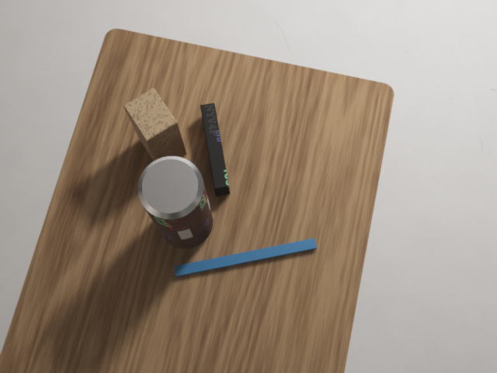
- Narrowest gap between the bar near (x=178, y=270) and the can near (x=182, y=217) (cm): 1.5
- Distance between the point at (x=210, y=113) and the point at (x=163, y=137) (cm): 7.4
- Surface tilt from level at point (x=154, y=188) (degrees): 0
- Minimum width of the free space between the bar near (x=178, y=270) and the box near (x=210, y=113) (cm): 6.2
